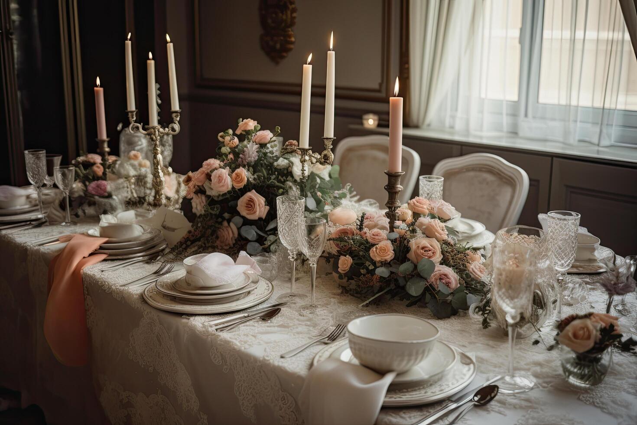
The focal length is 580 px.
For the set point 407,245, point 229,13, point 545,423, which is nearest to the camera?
point 545,423

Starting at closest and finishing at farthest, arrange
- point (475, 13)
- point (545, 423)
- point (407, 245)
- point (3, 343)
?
point (545, 423) → point (407, 245) → point (3, 343) → point (475, 13)

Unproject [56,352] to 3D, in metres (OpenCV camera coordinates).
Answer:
(-0.68, 0.36, 1.50)

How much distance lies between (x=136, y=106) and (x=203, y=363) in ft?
11.8

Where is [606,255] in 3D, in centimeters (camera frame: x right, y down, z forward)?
(74, 11, 147)

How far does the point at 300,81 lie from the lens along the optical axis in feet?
12.7

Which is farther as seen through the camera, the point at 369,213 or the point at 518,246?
the point at 369,213

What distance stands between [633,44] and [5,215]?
7.72ft

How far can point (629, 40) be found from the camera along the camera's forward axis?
8.33ft

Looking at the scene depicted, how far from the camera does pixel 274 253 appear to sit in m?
1.47

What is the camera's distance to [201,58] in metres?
4.51

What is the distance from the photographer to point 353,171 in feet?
8.68

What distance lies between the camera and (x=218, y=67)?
441cm

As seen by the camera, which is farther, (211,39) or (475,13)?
(211,39)

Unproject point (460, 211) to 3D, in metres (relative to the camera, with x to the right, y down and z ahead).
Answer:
(0.55, 0.00, 2.22)

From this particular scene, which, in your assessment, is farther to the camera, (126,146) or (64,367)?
(126,146)

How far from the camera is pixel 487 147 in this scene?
284cm

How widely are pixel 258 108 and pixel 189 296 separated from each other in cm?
311

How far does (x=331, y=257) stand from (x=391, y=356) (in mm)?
481

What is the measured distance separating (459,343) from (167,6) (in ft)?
12.9

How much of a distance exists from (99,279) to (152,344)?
0.87 ft

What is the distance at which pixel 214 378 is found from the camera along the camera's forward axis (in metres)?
1.13

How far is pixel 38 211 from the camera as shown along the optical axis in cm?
196
